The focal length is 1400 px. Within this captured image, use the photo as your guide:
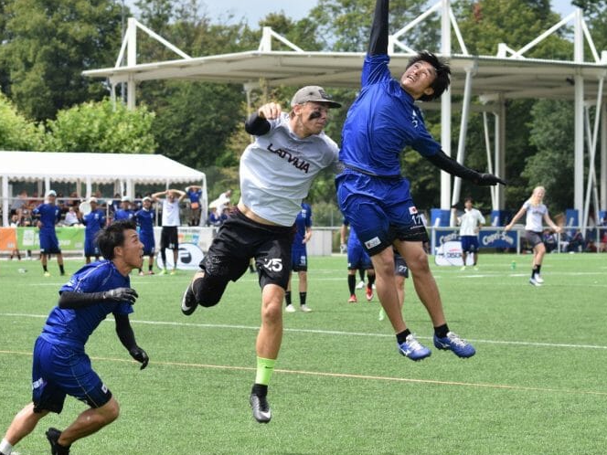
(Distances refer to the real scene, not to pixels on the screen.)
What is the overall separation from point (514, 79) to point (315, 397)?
5526cm

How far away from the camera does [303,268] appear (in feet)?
71.4

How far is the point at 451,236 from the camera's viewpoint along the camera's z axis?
45.9 m

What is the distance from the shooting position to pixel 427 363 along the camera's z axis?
44.2 feet

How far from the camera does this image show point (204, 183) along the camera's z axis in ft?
171

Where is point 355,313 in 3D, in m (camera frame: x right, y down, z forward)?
(0.75, 1.25, 20.29)

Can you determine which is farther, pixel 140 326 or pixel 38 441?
pixel 140 326

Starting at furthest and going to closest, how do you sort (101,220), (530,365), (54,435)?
1. (101,220)
2. (530,365)
3. (54,435)

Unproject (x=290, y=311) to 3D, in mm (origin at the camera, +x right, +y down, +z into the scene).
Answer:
(-198, 1246, 20837)

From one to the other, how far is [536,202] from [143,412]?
20109 mm

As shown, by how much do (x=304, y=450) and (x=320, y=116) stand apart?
2.22m

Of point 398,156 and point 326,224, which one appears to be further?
point 326,224

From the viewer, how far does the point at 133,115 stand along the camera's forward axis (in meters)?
64.6

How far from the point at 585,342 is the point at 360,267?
7.37m

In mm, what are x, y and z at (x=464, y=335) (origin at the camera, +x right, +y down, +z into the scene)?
(1921, 1290, 16730)

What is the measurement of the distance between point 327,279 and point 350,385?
19924mm

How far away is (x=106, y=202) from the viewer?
4463 cm

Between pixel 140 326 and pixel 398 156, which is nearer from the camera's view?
pixel 398 156

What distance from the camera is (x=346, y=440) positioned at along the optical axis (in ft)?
29.7

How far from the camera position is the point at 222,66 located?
58.7m

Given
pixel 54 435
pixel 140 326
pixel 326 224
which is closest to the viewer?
pixel 54 435

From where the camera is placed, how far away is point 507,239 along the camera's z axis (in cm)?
5481

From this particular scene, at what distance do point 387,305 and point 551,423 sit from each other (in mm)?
1393
